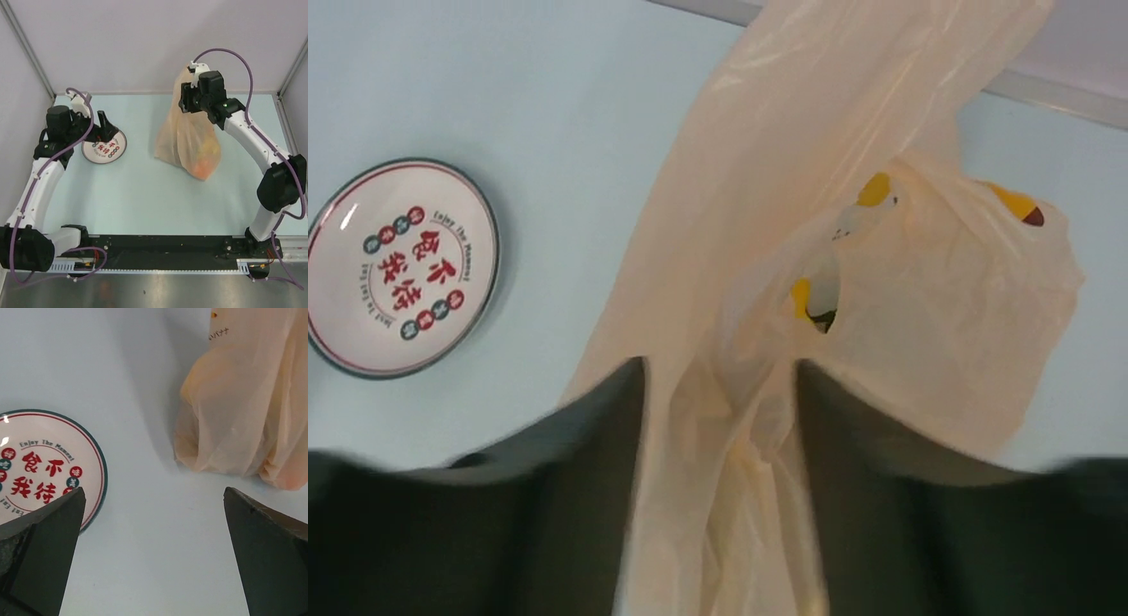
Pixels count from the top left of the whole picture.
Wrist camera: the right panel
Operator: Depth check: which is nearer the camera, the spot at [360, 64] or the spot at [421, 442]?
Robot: the spot at [421, 442]
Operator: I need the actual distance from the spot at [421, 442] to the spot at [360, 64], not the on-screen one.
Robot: ~39.8cm
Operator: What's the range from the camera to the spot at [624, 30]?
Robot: ~47.0cm
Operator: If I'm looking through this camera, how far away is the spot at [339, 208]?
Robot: ~46.1cm
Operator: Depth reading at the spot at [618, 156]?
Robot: ~44.3cm
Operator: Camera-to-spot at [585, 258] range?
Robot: ~42.8cm
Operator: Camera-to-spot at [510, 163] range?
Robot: ~45.9cm
